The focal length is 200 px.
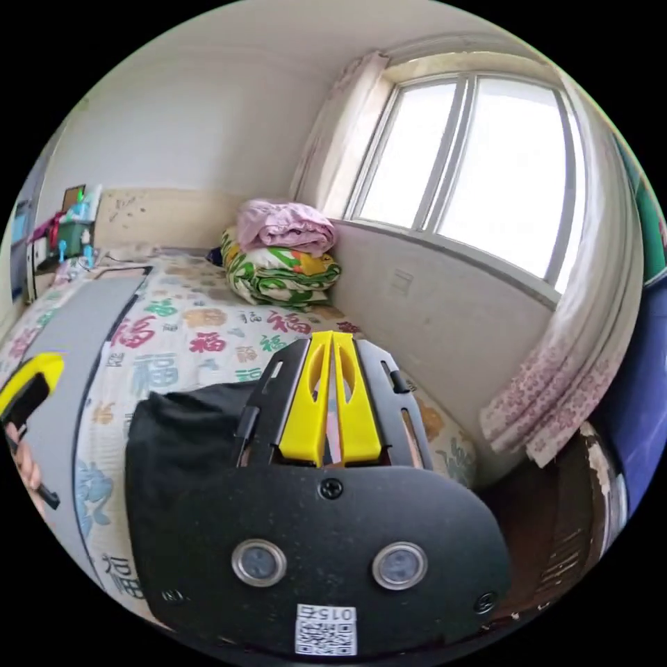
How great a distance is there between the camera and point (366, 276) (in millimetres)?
1592

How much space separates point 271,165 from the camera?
7.516 feet

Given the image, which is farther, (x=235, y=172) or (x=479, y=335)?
(x=235, y=172)

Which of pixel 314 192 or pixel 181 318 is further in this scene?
pixel 314 192

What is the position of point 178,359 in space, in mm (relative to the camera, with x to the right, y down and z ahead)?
(-683, 92, 703)

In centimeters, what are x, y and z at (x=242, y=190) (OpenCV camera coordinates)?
(-139.7, -226.2, 230.4)

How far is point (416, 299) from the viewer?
4.074 ft

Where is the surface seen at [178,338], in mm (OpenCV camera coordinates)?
(-802, -3, 824)

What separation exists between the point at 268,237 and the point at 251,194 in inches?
70.47

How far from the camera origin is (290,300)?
164.8cm

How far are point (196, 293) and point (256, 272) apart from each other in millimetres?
559

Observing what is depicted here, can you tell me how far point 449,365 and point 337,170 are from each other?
7.442 ft

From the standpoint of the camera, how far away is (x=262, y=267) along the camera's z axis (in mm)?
1433

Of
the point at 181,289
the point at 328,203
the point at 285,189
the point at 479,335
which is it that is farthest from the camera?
the point at 285,189

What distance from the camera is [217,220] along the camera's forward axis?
2.350m

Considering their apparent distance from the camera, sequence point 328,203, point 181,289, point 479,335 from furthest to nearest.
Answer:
1. point 328,203
2. point 181,289
3. point 479,335

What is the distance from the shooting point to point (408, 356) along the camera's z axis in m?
1.308

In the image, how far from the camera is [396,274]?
1360 millimetres

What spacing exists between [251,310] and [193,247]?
208.8 centimetres

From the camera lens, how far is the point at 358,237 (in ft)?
5.395

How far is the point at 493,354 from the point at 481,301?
0.292 meters

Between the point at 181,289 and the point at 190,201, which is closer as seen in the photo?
the point at 181,289

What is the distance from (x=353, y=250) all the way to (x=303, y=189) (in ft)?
4.395
